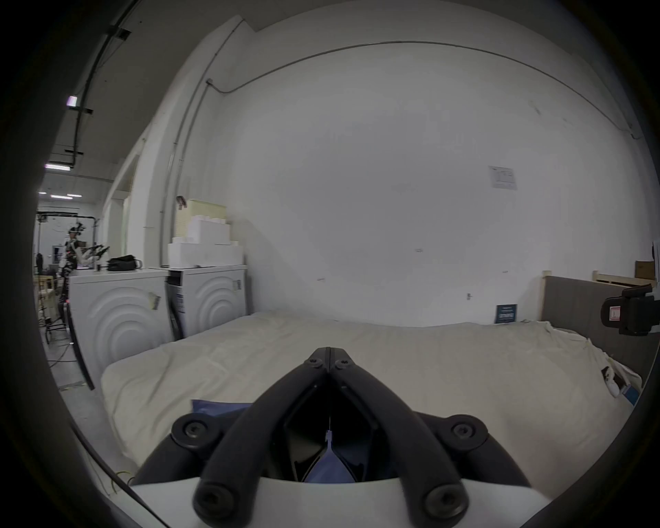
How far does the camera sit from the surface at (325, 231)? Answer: approximately 1.33 metres
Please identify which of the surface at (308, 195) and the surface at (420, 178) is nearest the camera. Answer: the surface at (420, 178)
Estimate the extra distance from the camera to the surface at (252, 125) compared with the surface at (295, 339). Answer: approximately 0.65 metres
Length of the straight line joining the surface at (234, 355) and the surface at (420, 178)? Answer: approximately 1.41 metres
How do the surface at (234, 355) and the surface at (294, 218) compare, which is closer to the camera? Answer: the surface at (234, 355)
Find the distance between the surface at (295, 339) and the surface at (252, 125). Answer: approximately 1.98 metres
